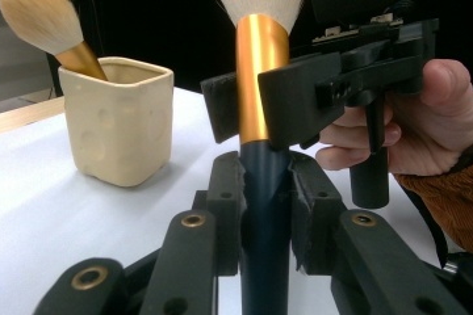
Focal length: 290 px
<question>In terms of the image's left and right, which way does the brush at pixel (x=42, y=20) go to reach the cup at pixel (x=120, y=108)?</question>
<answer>right</answer>
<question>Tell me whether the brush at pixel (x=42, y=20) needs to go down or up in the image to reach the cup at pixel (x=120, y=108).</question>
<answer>down</answer>
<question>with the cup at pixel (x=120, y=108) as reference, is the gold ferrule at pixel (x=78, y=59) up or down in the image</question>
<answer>up</answer>
